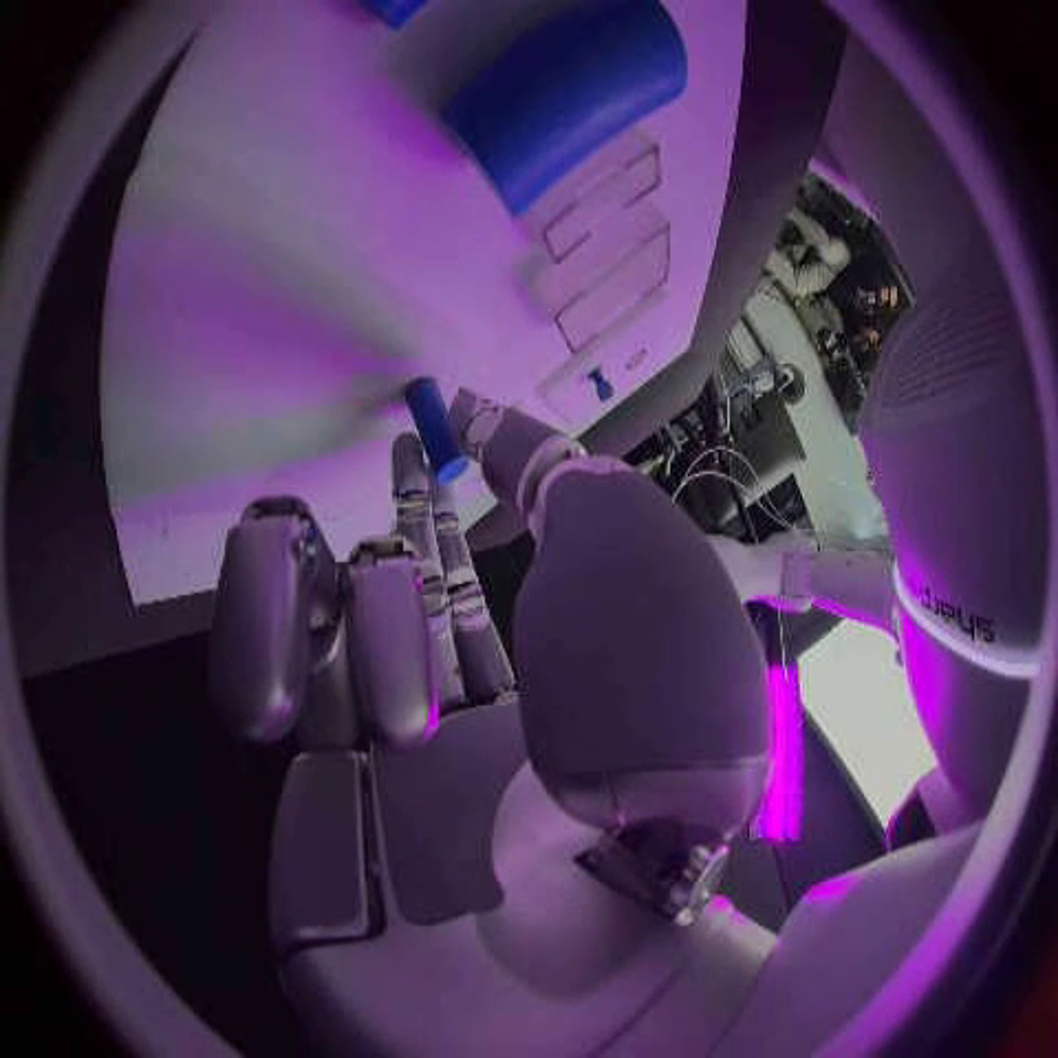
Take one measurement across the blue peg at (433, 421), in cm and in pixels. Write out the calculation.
Physical size ≈ 4.1 cm
Edges: (417, 378), (455, 479)
Size in the image = √((455 - 417)² + (479 - 378)²) = 108 px
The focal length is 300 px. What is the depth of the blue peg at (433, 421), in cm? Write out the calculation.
Distance = focal length × physical size / size in the image = 300 × 4.1 / 108 = 11.4 cm
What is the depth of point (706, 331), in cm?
28.4
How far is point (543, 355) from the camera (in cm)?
17.7
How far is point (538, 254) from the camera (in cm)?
10.8
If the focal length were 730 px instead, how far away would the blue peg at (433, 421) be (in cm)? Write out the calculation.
Distance = focal length × physical size / size in the image = 730 × 4.1 / 108 = 27.7 cm
